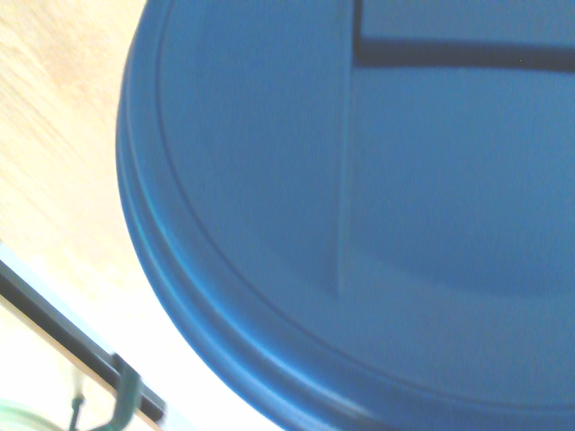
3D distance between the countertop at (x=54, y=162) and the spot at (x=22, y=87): 51 millimeters
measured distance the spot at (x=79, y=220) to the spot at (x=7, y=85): 98 millimeters
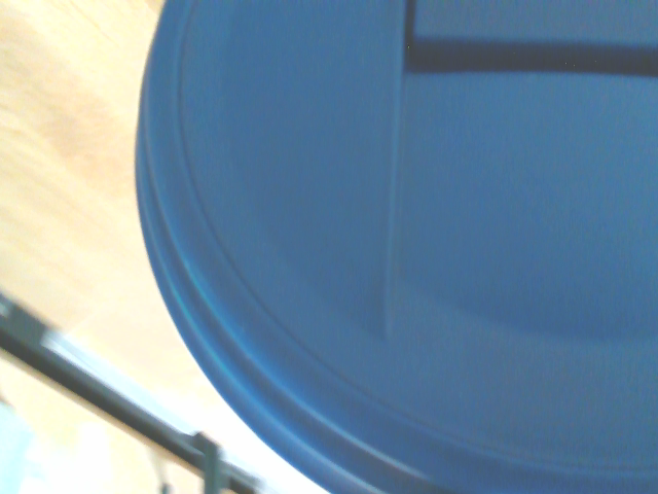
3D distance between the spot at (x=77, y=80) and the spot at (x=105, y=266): 135 millimeters
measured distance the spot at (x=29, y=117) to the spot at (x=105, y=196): 67 millimeters
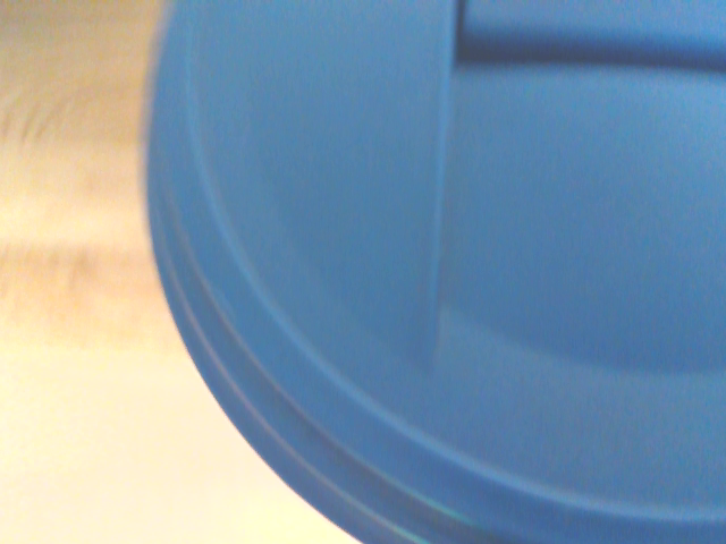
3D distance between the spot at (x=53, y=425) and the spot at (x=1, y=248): 76 millimeters
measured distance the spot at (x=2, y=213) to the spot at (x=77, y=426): 94 millimeters
